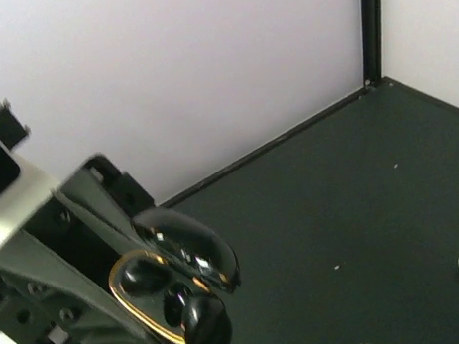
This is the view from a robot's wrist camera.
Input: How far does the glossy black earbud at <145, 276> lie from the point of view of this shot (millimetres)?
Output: about 170 mm
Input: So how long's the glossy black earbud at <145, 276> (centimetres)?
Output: about 2 cm
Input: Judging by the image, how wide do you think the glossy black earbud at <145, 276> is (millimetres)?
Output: about 15 mm
